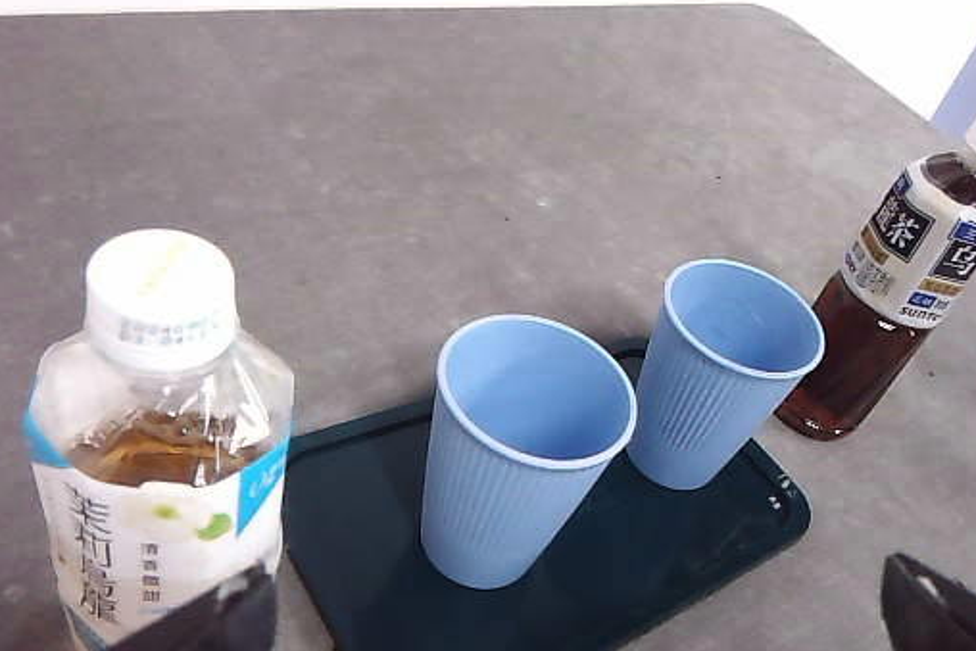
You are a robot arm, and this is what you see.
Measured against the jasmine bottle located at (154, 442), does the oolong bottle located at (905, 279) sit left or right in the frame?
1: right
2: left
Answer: 1
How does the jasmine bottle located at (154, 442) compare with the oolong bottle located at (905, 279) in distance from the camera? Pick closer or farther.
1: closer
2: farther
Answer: 1
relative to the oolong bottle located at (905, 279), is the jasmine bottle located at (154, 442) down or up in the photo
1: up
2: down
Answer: 2
